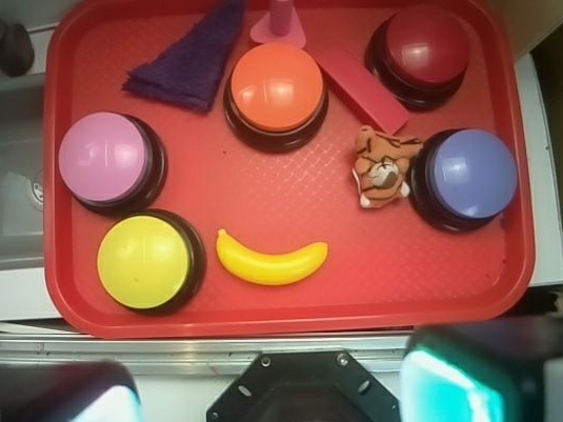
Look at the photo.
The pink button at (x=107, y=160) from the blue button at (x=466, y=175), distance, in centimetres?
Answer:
Approx. 27.2 centimetres.
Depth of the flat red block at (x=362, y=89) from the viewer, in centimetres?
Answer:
Approx. 28.0 centimetres.
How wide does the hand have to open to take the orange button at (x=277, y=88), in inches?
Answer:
Approx. 2.8 inches.
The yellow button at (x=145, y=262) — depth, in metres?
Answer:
Approx. 0.253 metres.
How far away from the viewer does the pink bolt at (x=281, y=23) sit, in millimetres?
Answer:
Approx. 272 millimetres.
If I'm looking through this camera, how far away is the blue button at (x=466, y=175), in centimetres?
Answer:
Approx. 25.8 centimetres.
